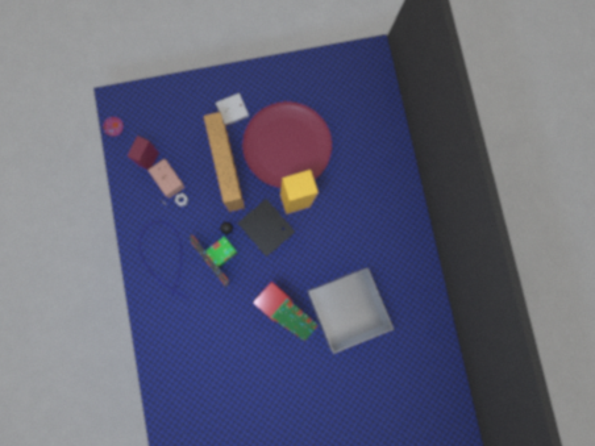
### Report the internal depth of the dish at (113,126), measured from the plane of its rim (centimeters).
0.8

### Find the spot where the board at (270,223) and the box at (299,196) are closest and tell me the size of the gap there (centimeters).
1.8

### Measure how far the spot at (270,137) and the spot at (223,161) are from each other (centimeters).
21.5

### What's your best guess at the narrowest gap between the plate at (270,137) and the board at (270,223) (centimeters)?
4.2

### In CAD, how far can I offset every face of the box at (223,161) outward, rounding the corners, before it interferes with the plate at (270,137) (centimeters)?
3.6

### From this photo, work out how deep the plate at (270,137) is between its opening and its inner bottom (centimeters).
2.1

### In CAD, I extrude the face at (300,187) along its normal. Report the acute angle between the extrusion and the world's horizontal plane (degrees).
90

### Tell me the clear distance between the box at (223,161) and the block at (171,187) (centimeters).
11.6

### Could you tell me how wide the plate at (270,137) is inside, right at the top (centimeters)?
26.8

